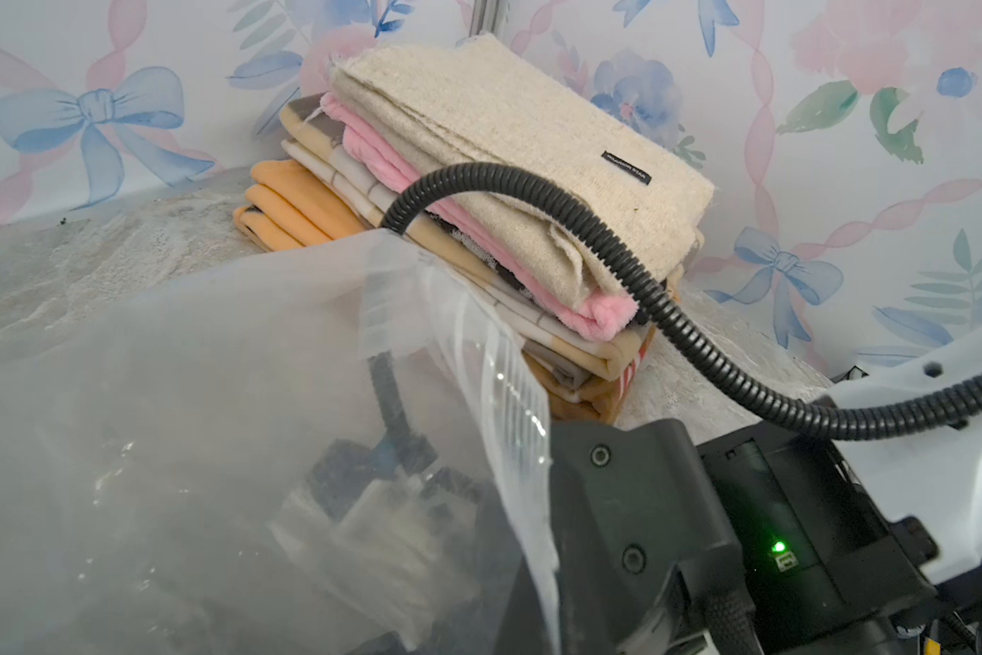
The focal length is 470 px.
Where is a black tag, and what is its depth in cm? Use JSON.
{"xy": [637, 173], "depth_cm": 42.9}
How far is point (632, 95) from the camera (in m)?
0.697
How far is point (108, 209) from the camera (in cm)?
45.6
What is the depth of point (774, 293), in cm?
68.3
